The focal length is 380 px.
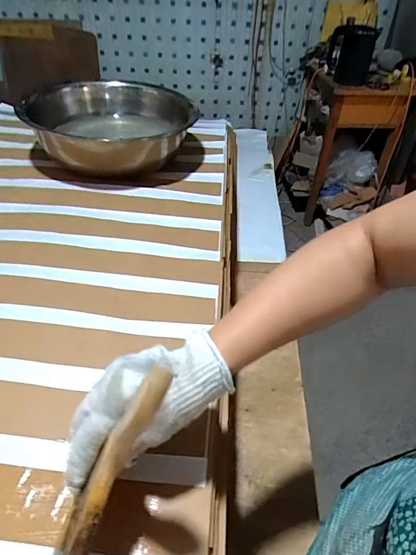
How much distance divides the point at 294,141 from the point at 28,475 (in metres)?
2.275

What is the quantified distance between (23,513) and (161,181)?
0.634m

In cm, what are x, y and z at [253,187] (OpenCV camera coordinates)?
(15.9, -31.8, 133.2)

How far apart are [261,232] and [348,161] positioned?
4.044ft

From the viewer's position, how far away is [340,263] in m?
0.336

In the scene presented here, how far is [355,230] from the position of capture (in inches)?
13.26

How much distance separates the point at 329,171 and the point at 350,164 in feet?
0.488

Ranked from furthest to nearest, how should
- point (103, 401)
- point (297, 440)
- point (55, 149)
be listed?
point (55, 149) → point (297, 440) → point (103, 401)

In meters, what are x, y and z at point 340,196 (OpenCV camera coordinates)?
(0.731, -0.447, 2.081)

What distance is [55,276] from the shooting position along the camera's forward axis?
1.823ft

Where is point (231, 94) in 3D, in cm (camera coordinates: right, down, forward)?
(14.7, -113.7, 234.8)

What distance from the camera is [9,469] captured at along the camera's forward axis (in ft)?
1.192

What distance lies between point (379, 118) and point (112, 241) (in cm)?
188.5

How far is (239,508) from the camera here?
1.897ft

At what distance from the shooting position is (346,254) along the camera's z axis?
0.336m

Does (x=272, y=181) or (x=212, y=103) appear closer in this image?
(x=272, y=181)

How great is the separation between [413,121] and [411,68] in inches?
12.40

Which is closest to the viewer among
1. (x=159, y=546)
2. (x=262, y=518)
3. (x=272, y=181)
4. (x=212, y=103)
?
(x=159, y=546)

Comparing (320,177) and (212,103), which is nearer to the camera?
(320,177)

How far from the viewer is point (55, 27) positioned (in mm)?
1860

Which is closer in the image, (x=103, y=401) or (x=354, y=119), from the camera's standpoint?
(x=103, y=401)

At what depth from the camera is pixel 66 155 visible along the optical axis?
29.39 inches

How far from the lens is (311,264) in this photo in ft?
1.131
